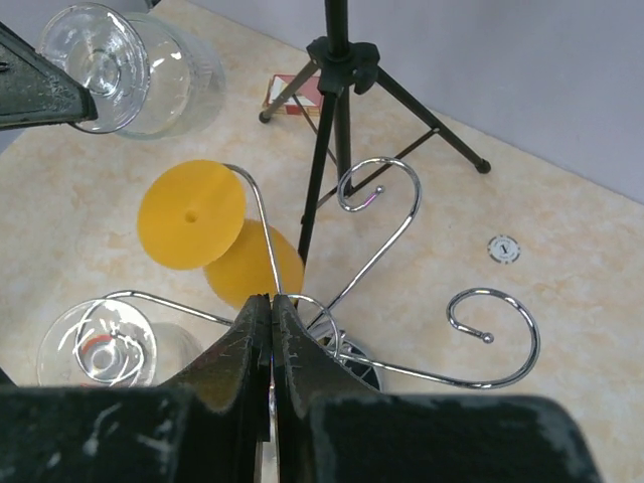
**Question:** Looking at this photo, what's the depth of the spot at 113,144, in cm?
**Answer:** 72.7 centimeters

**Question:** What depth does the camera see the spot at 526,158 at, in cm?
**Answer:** 65.5 centimeters

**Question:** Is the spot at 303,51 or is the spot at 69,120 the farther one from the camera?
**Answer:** the spot at 303,51

